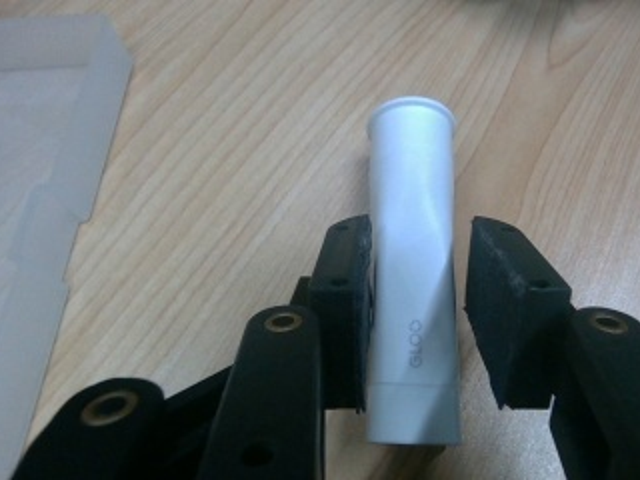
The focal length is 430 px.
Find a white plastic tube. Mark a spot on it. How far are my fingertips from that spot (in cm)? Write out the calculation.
Where the fingertips would meet: pixel (419, 265), depth: about 11.2 cm
White plastic tube: pixel (413, 363), depth: about 8.1 cm
Ahead = object depth - fingertip depth = 8.1 - 11.2 = -3.1 cm
Right of the fingertips: about -0.4 cm
Down from the fingertips: about 1.7 cm
Distance = sqrt(ahead^2 + right^2 + down^2) = sqrt((-3.1)^2 + (-0.4)^2 + 1.7^2) = 3.6 cm
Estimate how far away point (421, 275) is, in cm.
8.8
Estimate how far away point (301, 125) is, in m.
0.150
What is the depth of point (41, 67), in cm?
16.4
